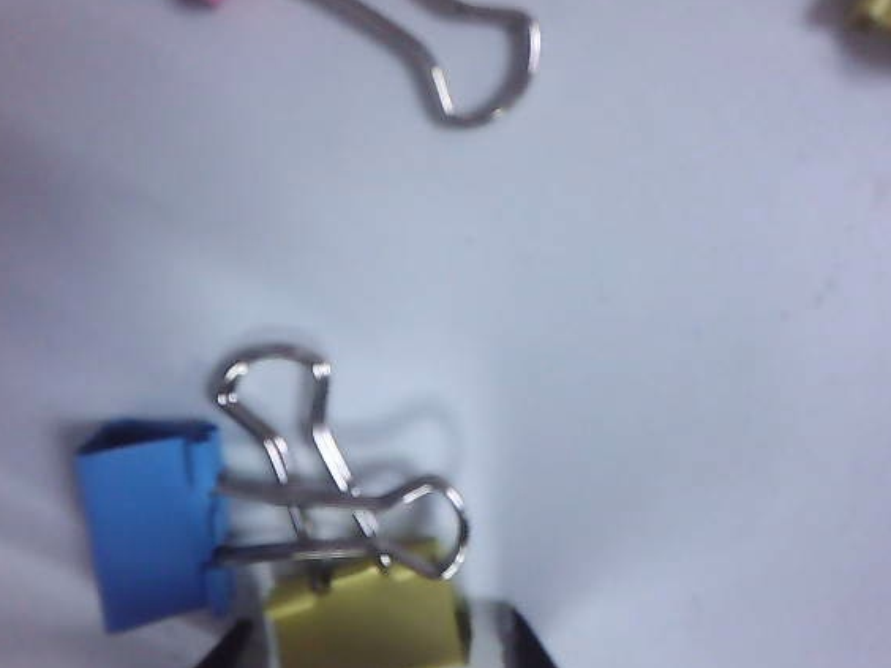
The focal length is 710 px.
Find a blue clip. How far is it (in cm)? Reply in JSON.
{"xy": [147, 521], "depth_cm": 8.9}
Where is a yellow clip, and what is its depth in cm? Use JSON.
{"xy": [368, 640], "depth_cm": 9.4}
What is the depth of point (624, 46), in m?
0.08
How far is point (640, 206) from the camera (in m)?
0.09
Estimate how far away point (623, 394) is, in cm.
9.3
